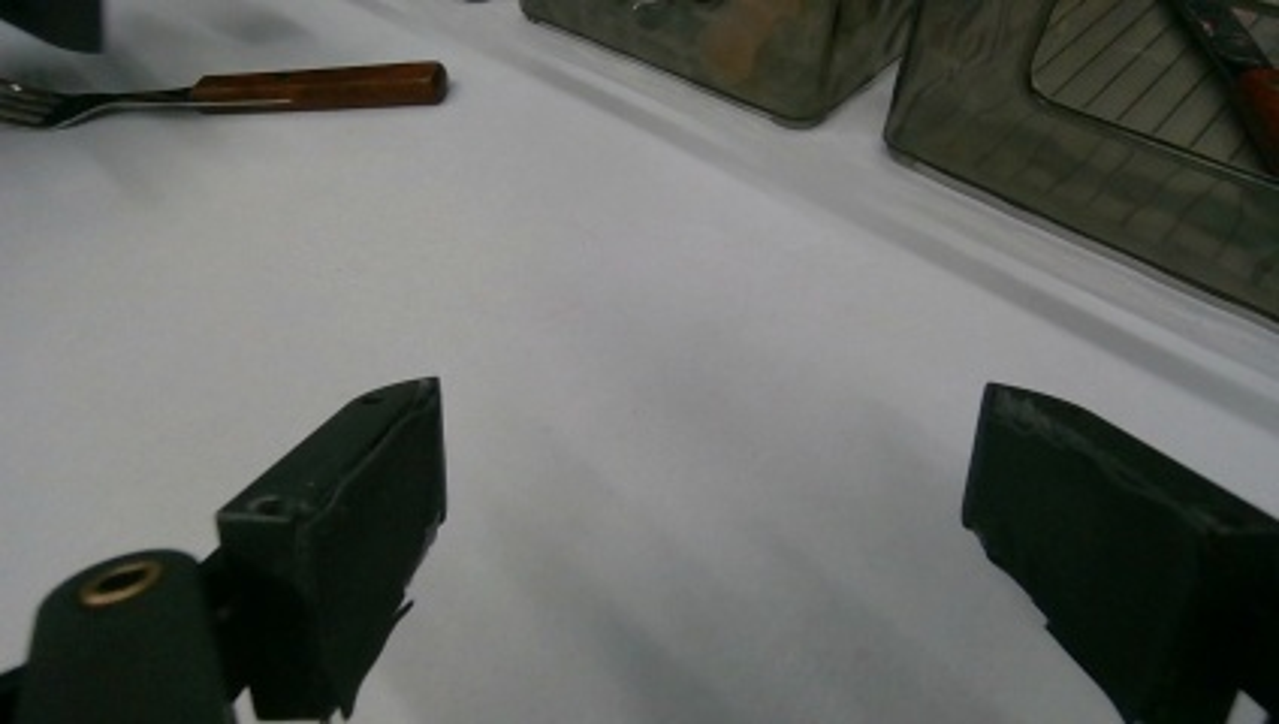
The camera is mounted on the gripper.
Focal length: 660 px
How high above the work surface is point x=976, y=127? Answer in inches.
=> 0.7 inches
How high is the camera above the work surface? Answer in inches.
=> 4.9 inches
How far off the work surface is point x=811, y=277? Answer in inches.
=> 0.0 inches
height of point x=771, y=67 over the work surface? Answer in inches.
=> 0.7 inches
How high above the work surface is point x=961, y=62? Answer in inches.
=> 1.3 inches
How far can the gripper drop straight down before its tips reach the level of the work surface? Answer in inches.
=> 1.2 inches
